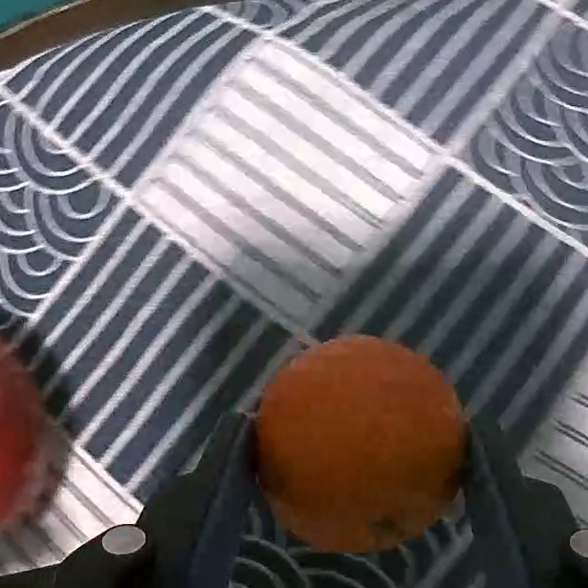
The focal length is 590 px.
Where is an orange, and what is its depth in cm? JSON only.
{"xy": [359, 441], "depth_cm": 10.4}
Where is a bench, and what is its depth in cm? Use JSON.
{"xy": [383, 163], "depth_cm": 18.6}
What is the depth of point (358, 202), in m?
0.184
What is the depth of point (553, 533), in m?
0.080
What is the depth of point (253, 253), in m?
0.182
